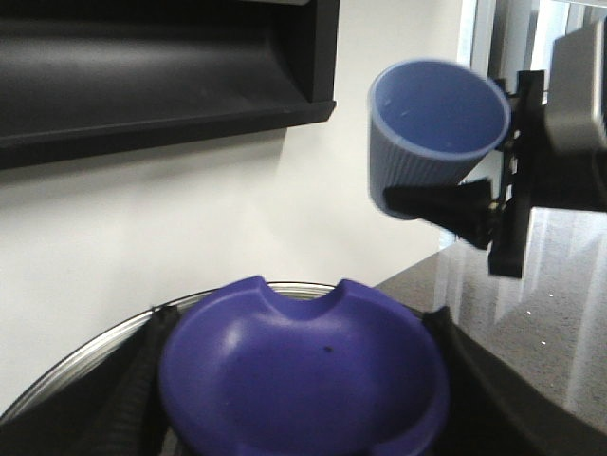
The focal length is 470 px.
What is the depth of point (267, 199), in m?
0.565
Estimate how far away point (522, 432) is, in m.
0.070
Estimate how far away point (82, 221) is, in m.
0.417
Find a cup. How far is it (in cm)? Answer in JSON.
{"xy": [439, 116], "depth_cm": 33.8}
